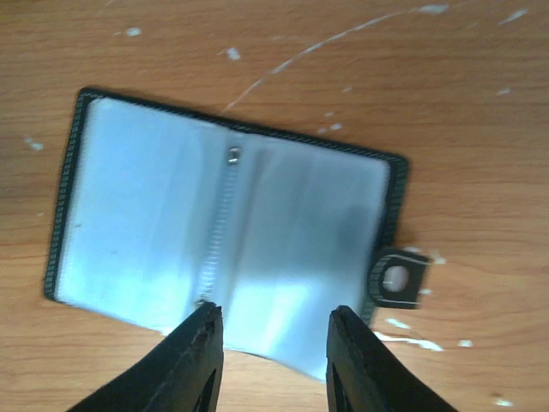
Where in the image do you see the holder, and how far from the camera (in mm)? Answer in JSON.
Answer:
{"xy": [223, 232], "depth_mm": 149}

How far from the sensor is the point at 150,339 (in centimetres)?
16.4

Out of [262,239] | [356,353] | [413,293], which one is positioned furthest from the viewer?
[262,239]

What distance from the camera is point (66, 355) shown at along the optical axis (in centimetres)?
16.7

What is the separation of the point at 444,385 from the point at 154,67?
201mm

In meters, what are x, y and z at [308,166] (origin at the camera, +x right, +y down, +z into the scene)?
(0.015, -0.016, 0.145)

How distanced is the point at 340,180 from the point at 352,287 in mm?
47

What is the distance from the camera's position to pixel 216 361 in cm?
9.1

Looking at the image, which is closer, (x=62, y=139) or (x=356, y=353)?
(x=356, y=353)

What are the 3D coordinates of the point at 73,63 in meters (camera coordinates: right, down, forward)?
(-0.096, -0.068, 0.159)

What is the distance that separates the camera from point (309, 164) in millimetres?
145

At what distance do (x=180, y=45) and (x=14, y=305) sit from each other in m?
0.154

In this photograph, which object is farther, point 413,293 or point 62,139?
point 62,139

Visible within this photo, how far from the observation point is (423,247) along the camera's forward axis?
152mm

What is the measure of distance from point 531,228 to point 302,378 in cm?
12.5

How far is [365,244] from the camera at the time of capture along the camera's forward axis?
0.145 meters

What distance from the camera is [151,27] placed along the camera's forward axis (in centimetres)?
15.5

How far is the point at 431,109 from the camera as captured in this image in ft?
0.486
